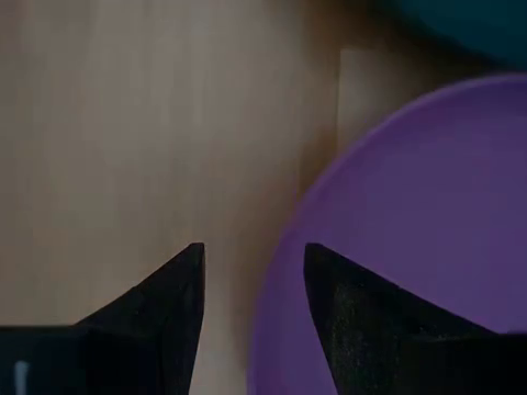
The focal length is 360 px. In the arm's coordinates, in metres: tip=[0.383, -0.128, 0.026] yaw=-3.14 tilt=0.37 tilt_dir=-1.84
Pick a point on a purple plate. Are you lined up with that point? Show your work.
Purple plate: at (441, 204)
Going straight down, the gripper lands at: (245, 249)
Error right in the image ≈ 0.083 m
Error up in the image ≈ 0.019 m
Image right, in the arm's axes = (cos(yaw), sin(yaw)) = (cos(-3.14), sin(-3.14)) = (-1.000, -0.002)
Image up, in the arm's axes = (-sin(yaw), cos(yaw)) = (0.002, -1.000)
Move = error right × image right + error up × image up = 0.083 × (-1.000, -0.002) + 0.019 × (0.002, -1.000) = (-0.083, -0.019) m
Goal = tip + move = (0.383, -0.128) + (-0.083, -0.019) = (0.300, -0.147) m
Length of the move = √((-0.083)² + (-0.019)²) = 0.085 m
Lined up (within 0.02 m)? 0.085 ≥ 0.02, so no
